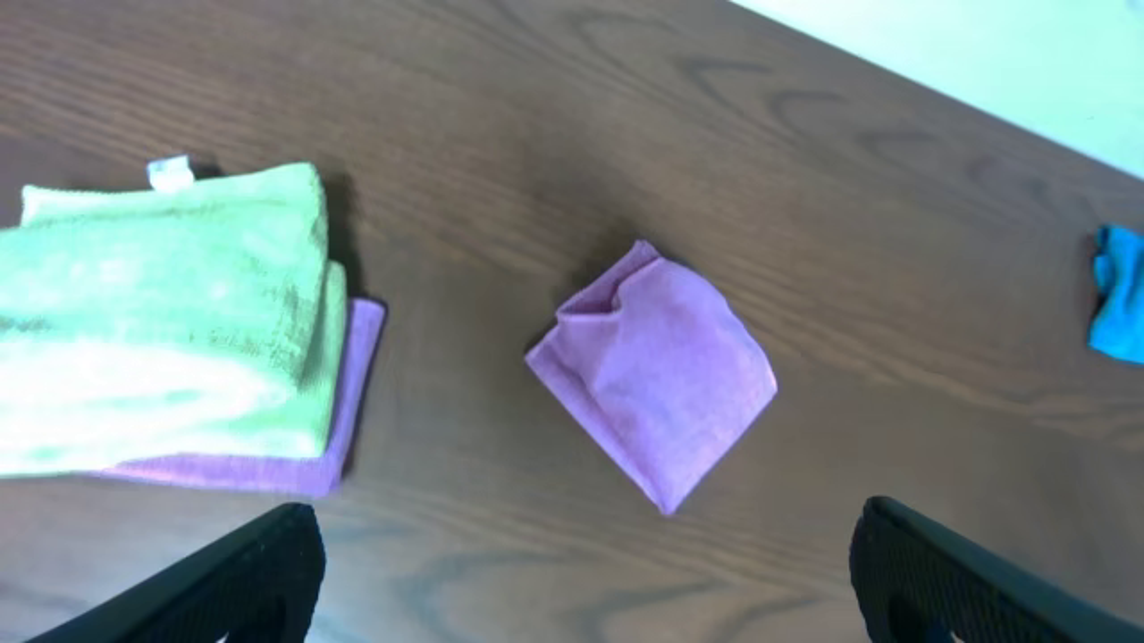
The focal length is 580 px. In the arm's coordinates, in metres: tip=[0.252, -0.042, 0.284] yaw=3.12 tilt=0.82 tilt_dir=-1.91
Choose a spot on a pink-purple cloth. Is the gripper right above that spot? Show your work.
Pink-purple cloth: pixel (308, 475)
Where the gripper would land: (425, 511)
Error right in the picture ≈ -0.067 m
Error up in the picture ≈ 0.019 m
Picture right, in the arm's axes = (cos(yaw), sin(yaw)) = (cos(3.12), sin(3.12)) = (-1.000, 0.022)
Picture up, in the arm's axes = (-sin(yaw), cos(yaw)) = (-0.022, -1.000)
Move = error right · picture right + error up · picture up = -0.067 · (-1.000, 0.022) + 0.019 · (-0.022, -1.000) = (0.067, -0.020) m
New position = tip + move = (0.252, -0.042) + (0.067, -0.020) = (0.319, -0.062) m
Distance to move = √(0.067² + (-0.020)²) = 0.070 m
Lined up (within 0.02 m)? 0.070 ≥ 0.02, so no
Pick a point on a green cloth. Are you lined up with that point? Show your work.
Green cloth: pixel (172, 288)
Where the gripper would land: (425, 511)
Error right in the picture ≈ -0.132 m
Error up in the picture ≈ 0.101 m
Picture right, in the arm's axes = (cos(yaw), sin(yaw)) = (cos(3.12), sin(3.12)) = (-1.000, 0.022)
Picture up, in the arm's axes = (-sin(yaw), cos(yaw)) = (-0.022, -1.000)
Move = error right · picture right + error up · picture up = -0.132 · (-1.000, 0.022) + 0.101 · (-0.022, -1.000) = (0.130, -0.104) m
New position = tip + move = (0.252, -0.042) + (0.130, -0.104) = (0.382, -0.146) m
Distance to move = √(0.130² + (-0.104)²) = 0.166 m
Lined up (within 0.02 m)? 0.166 ≥ 0.02, so no
